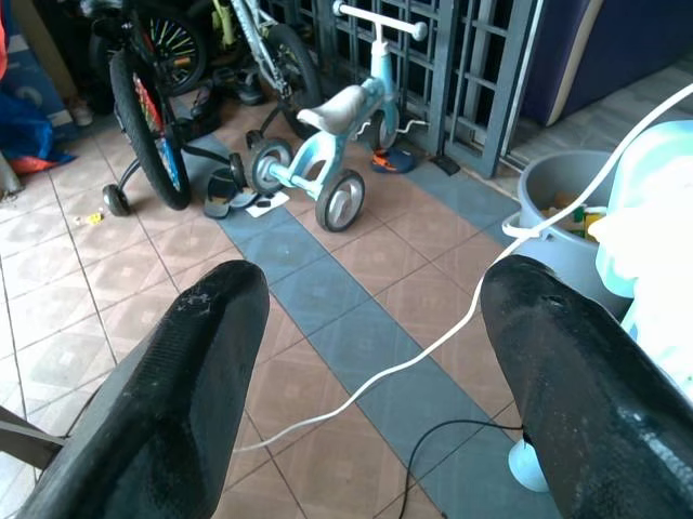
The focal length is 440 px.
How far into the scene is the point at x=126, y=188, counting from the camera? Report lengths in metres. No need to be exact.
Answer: 1.42 m.
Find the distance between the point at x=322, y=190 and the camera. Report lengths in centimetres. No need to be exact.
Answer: 113 cm.
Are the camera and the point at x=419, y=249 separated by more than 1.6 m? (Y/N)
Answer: N.
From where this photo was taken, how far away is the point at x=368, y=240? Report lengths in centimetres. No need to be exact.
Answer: 121 cm.
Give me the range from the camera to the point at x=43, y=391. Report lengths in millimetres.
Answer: 979 mm.
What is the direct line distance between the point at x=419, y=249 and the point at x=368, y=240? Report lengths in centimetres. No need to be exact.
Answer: 14 cm.
